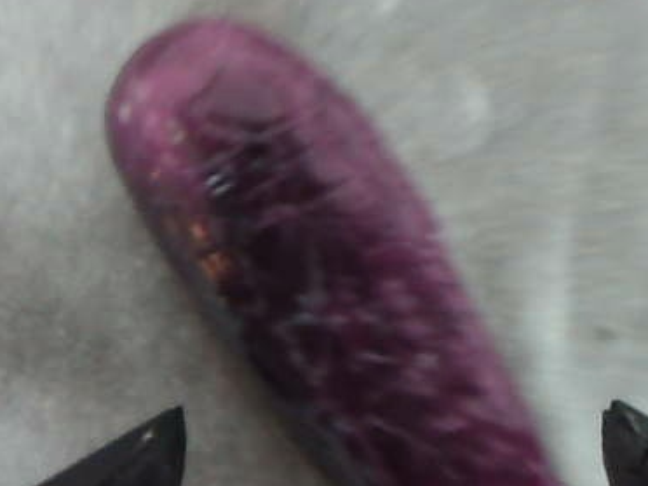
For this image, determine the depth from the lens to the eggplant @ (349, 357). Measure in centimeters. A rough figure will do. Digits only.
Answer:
13
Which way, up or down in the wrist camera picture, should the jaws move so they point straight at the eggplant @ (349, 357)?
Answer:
up
